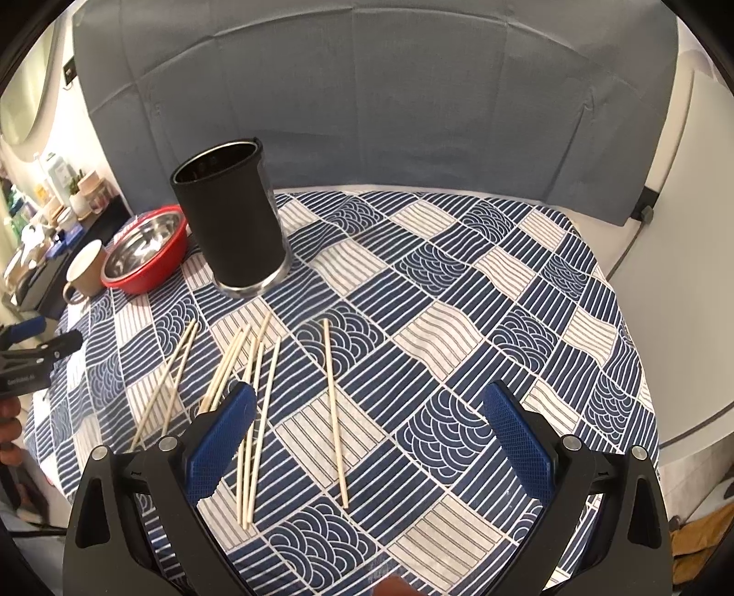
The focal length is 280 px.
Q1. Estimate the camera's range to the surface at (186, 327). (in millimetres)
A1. 304 millimetres

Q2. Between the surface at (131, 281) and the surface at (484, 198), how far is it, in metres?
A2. 0.568 metres

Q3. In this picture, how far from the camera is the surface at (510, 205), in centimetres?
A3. 42.6 centimetres

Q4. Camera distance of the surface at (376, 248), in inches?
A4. 14.9 inches

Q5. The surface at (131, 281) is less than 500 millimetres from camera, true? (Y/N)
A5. Y

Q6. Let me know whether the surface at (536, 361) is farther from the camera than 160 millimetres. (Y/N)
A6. Y

